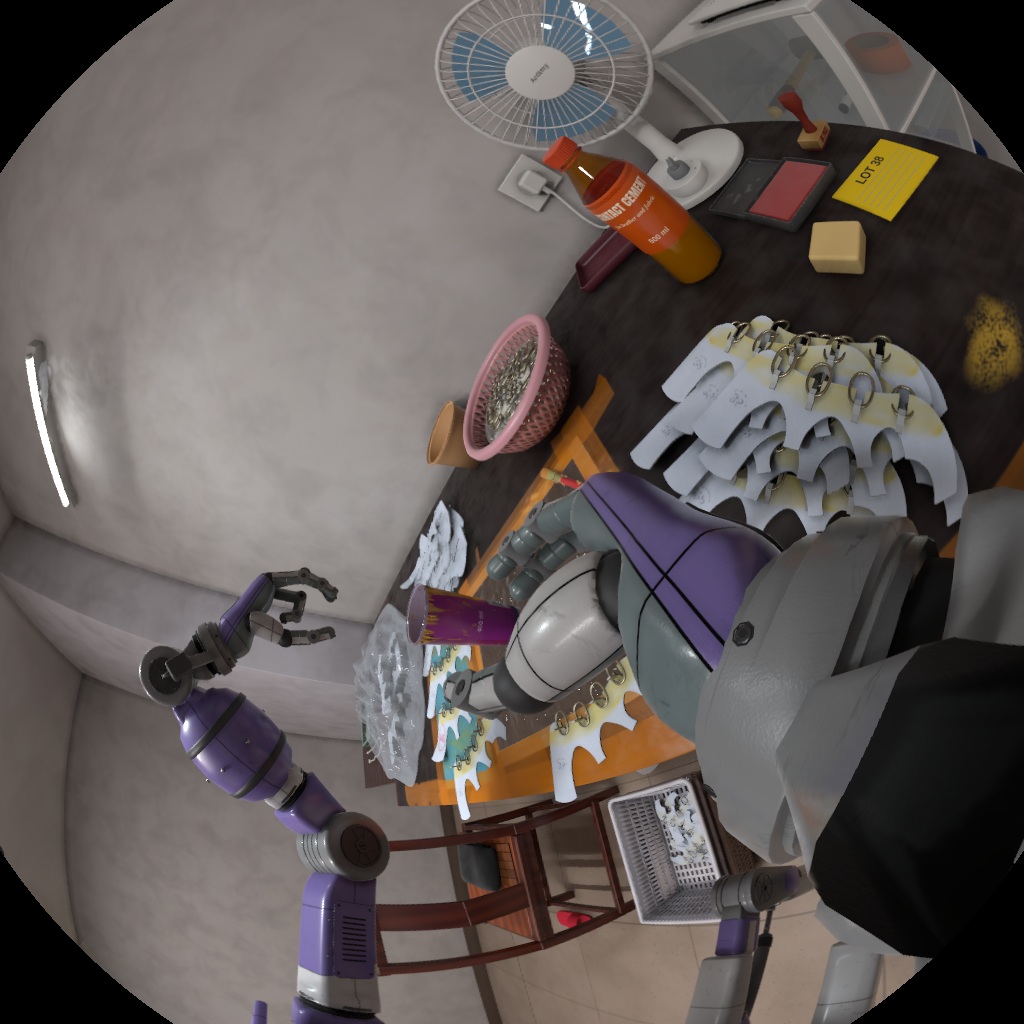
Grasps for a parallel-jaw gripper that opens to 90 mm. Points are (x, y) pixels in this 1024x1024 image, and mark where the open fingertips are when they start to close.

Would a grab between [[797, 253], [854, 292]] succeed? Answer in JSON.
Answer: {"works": false, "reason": "slips"}

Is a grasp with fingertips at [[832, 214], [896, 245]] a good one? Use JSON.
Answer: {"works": false, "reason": "slips"}

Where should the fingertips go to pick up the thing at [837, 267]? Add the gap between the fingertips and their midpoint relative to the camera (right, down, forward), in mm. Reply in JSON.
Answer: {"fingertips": [[803, 250], [883, 250]], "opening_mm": 83, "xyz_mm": [281, -223, 166]}

